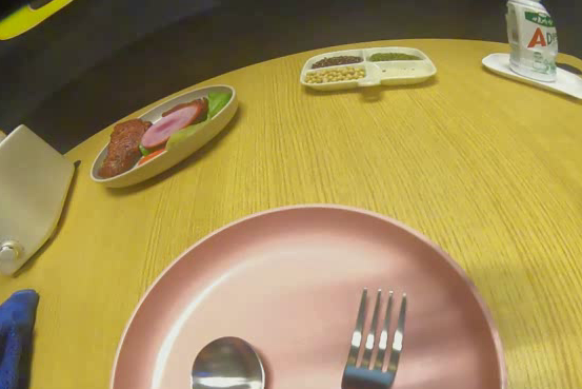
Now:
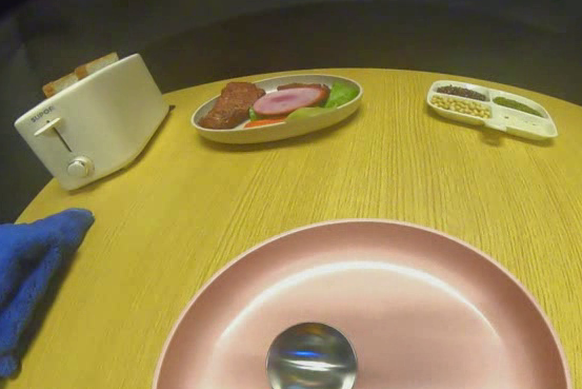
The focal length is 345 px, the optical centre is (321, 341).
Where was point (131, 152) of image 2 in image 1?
[50, 221]
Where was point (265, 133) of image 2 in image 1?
[158, 164]
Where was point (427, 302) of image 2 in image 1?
[326, 278]
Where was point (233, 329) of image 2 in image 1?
[165, 356]
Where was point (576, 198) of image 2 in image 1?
[469, 126]
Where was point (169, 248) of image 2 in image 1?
[103, 299]
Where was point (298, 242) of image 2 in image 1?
[193, 262]
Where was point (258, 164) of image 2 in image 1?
[156, 197]
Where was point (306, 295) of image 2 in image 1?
[216, 307]
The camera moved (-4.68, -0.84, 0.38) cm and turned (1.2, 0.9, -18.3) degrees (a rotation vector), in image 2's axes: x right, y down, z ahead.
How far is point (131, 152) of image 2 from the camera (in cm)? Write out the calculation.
Same point in image 1: (50, 221)
Lens distortion: too large to triangulate
Estimated depth ~ 28.8 cm
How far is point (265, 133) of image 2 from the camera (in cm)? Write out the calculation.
Same point in image 1: (158, 164)
Lens distortion: too large to triangulate
Estimated depth ~ 26.0 cm
